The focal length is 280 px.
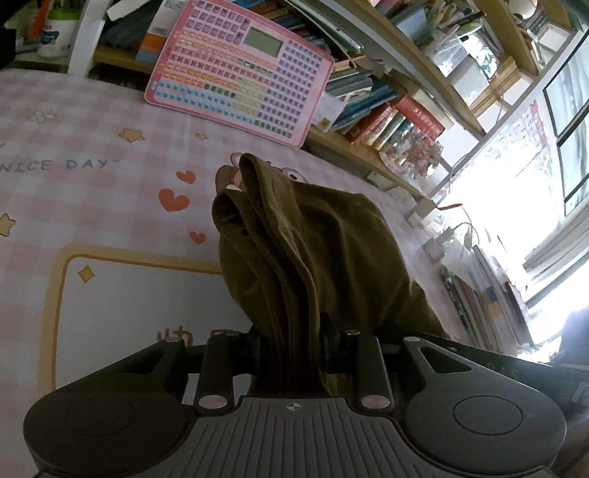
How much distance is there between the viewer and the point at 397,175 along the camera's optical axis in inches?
29.26

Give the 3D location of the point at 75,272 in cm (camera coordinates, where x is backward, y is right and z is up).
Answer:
(-15.7, -16.3, -2.2)

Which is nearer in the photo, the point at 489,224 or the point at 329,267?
the point at 329,267

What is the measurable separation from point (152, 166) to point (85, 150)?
0.086 metres

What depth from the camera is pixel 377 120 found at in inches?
24.63

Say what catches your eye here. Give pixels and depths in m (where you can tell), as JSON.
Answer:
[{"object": "olive-brown ribbed fabric garment", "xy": [313, 254]}, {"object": "pink checked cartoon-print table mat", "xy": [90, 184], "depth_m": 0.212}]

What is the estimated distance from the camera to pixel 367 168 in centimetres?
66.8

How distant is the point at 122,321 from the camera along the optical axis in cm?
16.0

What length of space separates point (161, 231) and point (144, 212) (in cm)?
2.7

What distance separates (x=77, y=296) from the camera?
14.8cm

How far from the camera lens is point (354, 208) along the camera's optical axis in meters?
0.211

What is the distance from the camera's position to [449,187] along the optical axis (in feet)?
2.358

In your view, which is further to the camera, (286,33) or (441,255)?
(441,255)

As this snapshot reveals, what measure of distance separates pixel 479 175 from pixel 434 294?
1.129 m

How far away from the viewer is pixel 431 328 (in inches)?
6.76

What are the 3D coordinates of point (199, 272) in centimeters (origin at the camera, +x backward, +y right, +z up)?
(-22.7, -8.1, -2.8)

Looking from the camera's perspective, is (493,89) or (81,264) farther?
(493,89)

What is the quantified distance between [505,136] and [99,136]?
1.539 m
